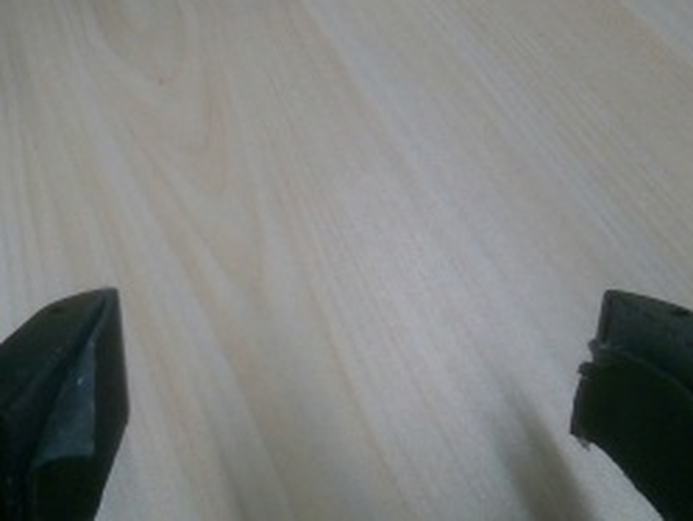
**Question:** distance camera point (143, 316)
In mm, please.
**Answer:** 136 mm.

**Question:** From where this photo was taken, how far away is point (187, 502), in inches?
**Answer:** 4.5 in.

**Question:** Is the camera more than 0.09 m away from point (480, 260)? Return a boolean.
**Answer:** True

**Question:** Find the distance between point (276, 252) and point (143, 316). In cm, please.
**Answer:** 3.4 cm.

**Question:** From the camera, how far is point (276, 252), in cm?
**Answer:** 14.4 cm.

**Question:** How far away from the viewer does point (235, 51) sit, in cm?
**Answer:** 18.0 cm.

